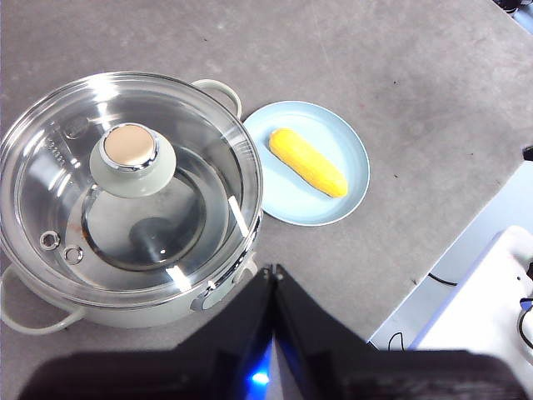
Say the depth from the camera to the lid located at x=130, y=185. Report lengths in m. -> 0.322 m
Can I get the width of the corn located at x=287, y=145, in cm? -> 4.1 cm
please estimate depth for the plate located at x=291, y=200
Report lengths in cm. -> 52.6 cm
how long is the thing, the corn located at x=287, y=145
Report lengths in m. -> 0.134 m
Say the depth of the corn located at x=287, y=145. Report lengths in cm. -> 52.3 cm
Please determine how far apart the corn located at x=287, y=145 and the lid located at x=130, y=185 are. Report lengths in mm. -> 254 mm
